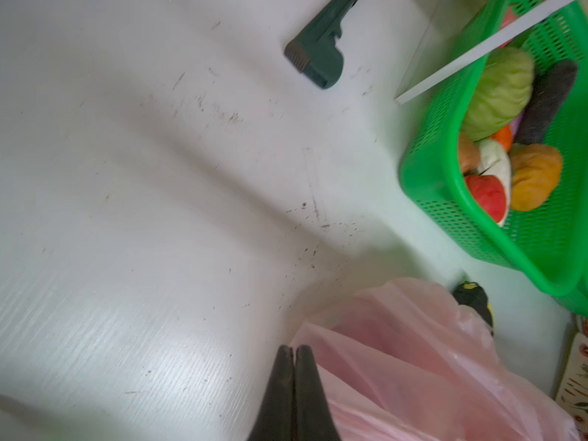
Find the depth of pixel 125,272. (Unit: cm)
20.1 cm
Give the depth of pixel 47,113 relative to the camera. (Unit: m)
0.188 m
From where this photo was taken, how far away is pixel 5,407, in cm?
17.0 cm
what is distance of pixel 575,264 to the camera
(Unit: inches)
11.8 in
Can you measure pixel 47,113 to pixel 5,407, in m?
0.198 m
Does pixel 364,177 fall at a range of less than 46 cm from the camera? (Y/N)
Y
